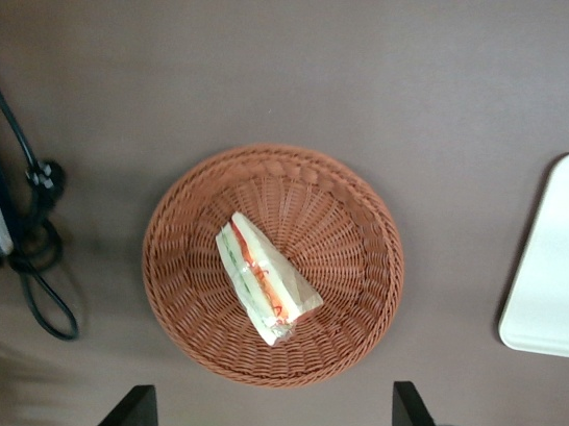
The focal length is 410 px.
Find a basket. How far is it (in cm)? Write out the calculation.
Position in the image: (345, 207)
Endpoints: (143, 253), (402, 279)
Apparent size = sqrt((402 - 143)^2 + (279 - 253)^2) = 260 px
Physical size ≈ 29.0 cm
Depth = focal length * physical size / apparent size = 410 * 29.0 / 260 = 45.7 cm
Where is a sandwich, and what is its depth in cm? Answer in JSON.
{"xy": [264, 278], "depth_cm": 41.7}
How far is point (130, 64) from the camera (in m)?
0.430
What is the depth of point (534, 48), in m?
0.437
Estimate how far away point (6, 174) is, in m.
0.459
